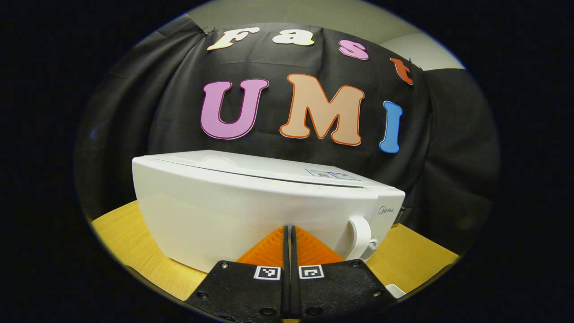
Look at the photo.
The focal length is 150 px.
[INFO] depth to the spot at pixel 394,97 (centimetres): 50.8
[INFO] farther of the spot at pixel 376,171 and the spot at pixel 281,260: spot at pixel 376,171
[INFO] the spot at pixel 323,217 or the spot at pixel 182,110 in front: spot at pixel 323,217
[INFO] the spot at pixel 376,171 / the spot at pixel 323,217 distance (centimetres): 56.4
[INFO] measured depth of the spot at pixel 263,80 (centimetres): 48.4
